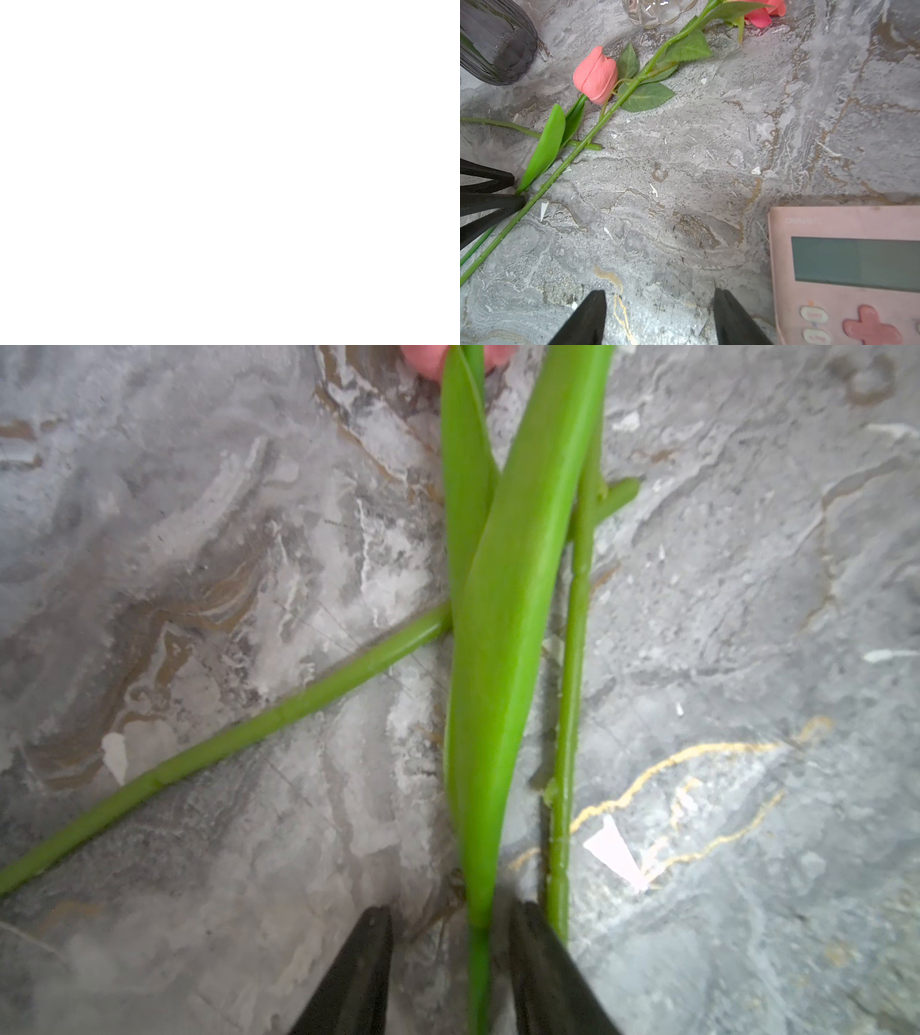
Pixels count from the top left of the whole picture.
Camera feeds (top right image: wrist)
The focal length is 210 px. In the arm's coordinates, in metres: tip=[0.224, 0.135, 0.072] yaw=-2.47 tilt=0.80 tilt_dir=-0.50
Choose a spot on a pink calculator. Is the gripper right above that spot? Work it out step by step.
Pink calculator: at (867, 287)
Where the gripper would land: (695, 277)
Offset right in the image ~ 0.096 m
Offset up in the image ~ 0.003 m
Image right, in the arm's axes = (cos(yaw), sin(yaw)) = (cos(-2.47), sin(-2.47)) = (-0.783, -0.622)
Image up, in the arm's axes = (-sin(yaw), cos(yaw)) = (0.622, -0.783)
Move = offset right * image right + offset up * image up = 0.096 * (-0.783, -0.622) + 0.003 * (0.622, -0.783) = (-0.073, -0.062) m
Target = tip + move = (0.224, 0.135) + (-0.073, -0.062) = (0.151, 0.073) m
Distance to move = sqrt((-0.073)**2 + (-0.062)**2) = 0.096 m
Lined up (within 0.02 m)? 0.096 >= 0.02, so no
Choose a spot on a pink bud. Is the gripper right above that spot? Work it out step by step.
Pink bud: at (596, 75)
Where the gripper would land: (695, 277)
Offset right in the image ~ -0.078 m
Offset up in the image ~ 0.162 m
Image right, in the arm's axes = (cos(yaw), sin(yaw)) = (cos(-2.47), sin(-2.47)) = (-0.783, -0.622)
Image up, in the arm's axes = (-sin(yaw), cos(yaw)) = (0.622, -0.783)
Move = offset right * image right + offset up * image up = -0.078 * (-0.783, -0.622) + 0.162 * (0.622, -0.783) = (0.162, -0.078) m
Target = tip + move = (0.224, 0.135) + (0.162, -0.078) = (0.386, 0.057) m
Distance to move = sqrt(0.162**2 + (-0.078)**2) = 0.180 m
Lined up (within 0.02 m)? 0.180 >= 0.02, so no
